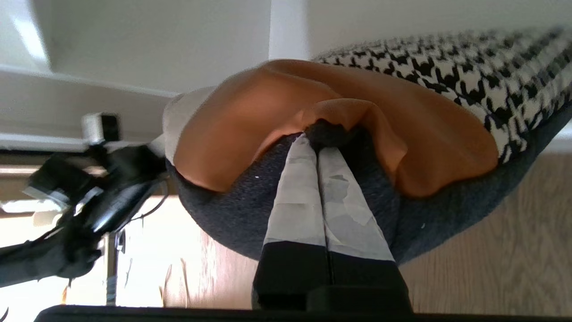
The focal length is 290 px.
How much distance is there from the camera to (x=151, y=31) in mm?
584

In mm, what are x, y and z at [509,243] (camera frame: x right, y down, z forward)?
(275, 102, 359)

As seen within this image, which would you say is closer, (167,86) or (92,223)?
(92,223)

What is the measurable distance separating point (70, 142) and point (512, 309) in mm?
731

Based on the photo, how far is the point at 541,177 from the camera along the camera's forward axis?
33.7 cm

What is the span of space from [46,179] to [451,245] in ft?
1.889

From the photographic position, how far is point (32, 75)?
472mm

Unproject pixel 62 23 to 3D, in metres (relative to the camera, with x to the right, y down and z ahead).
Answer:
(-0.393, -0.240, 0.494)

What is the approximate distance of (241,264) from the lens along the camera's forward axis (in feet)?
3.517

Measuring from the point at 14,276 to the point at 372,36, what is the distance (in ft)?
2.027

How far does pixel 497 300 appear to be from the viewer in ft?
1.203

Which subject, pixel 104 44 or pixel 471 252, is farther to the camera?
pixel 104 44

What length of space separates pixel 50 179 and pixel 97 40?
280 mm

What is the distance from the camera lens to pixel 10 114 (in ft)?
1.551

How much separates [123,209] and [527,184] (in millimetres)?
533

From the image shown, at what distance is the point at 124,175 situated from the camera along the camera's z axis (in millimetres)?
380

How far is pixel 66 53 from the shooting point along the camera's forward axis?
49.9 centimetres

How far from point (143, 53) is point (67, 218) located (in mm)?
344

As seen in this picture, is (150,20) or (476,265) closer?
(476,265)

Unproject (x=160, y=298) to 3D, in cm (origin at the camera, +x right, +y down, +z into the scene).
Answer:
(-94.4, 99.8, 209.0)

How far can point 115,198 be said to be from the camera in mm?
399
